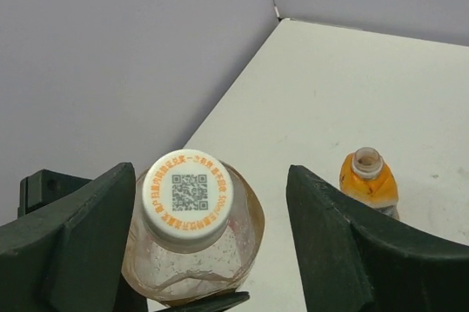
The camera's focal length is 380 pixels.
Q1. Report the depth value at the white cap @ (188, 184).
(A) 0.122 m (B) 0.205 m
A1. (A)

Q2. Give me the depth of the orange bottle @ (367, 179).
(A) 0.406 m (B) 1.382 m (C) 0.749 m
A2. (A)

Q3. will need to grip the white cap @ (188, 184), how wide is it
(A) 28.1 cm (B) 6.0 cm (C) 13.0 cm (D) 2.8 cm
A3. (D)

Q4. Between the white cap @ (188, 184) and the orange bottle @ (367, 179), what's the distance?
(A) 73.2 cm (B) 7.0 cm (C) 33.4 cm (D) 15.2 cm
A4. (C)

